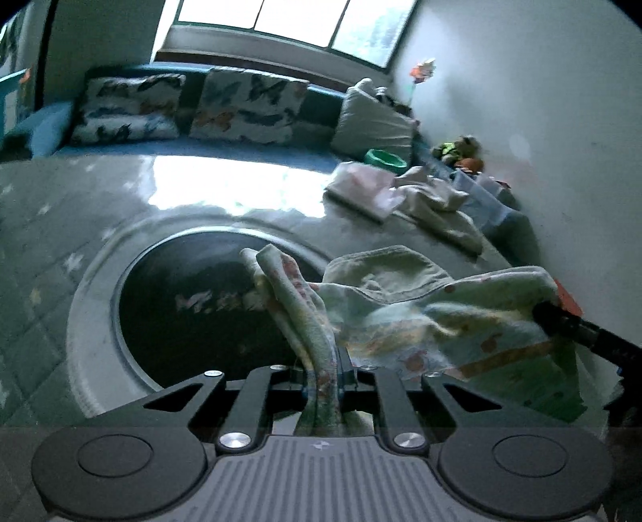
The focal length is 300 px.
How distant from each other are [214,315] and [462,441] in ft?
0.800

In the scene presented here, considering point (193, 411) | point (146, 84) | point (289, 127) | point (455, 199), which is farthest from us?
point (289, 127)

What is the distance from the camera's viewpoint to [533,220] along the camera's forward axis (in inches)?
55.68

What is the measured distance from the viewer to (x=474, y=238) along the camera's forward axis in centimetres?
55.0

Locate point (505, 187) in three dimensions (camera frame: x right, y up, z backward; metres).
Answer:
(1.048, 0.544, -1.425)

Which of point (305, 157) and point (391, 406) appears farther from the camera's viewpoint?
point (305, 157)

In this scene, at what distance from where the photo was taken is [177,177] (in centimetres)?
40.6

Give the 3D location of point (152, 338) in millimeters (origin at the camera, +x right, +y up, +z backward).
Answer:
(-144, -47, -220)

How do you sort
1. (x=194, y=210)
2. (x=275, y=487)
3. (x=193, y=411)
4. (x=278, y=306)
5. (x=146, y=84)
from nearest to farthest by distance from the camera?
(x=275, y=487) < (x=193, y=411) < (x=278, y=306) < (x=194, y=210) < (x=146, y=84)

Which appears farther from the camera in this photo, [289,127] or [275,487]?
[289,127]

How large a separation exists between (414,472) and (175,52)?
2.227 meters

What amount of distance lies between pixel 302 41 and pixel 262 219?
8.293 feet

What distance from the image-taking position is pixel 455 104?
1.804 m

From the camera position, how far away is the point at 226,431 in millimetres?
62

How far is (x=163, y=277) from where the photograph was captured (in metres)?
0.269

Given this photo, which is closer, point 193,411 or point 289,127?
point 193,411

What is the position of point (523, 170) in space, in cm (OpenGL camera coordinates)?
(122.2, 68.6, -143.1)

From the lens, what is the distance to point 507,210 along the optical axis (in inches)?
53.41

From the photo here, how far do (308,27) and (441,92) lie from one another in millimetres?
1271

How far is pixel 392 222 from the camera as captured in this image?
1.695 feet

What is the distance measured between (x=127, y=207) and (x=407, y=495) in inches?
16.10

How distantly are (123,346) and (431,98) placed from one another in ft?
8.511

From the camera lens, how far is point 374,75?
2.301 m
